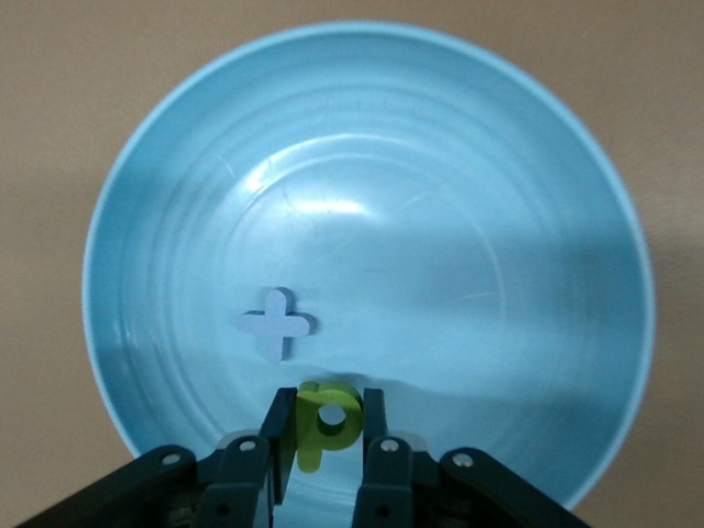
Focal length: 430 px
The estimated distance from the pale blue cross-shaped letter at <274, 323> to the blue plate at <462, 220> is 8.1 cm.
The distance between the lens and the blue plate at <462, 220> is 15.8 cm.
Along the camera's viewing axis, the pale blue cross-shaped letter at <274, 323> is 16.5 cm out.
Between the point at <474, 95> and the point at <196, 408>, the lens is nearest to the point at <474, 95>.
In this image, the depth of the point at <393, 103> is roughly 15.2 cm.
The point at <534, 226> lies at roughly 15.2 cm from the camera.
The point at <129, 328> is at a depth of 17.1 cm.
